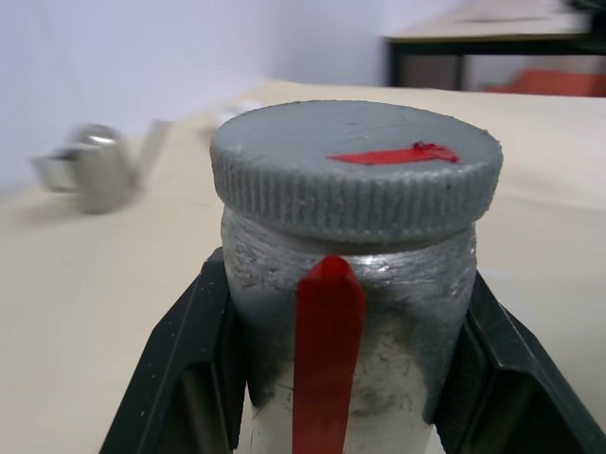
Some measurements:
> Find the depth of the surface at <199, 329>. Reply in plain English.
The surface at <199, 329> sits 6cm from the camera.
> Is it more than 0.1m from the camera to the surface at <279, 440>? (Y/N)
N.
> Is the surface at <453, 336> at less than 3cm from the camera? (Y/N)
N.
